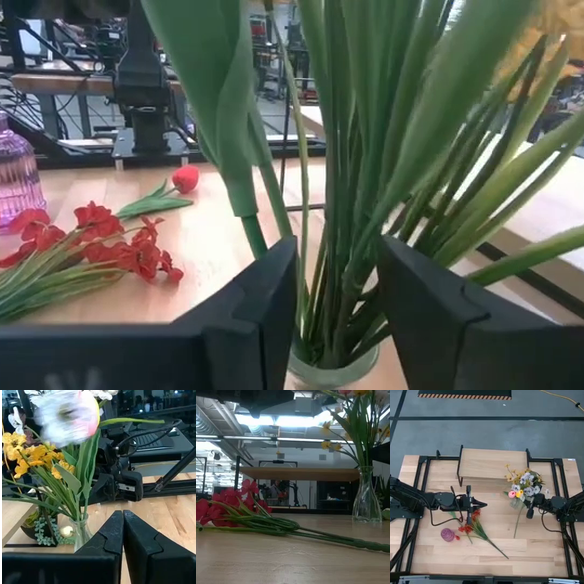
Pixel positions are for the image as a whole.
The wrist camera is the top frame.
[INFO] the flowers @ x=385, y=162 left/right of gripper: Right.
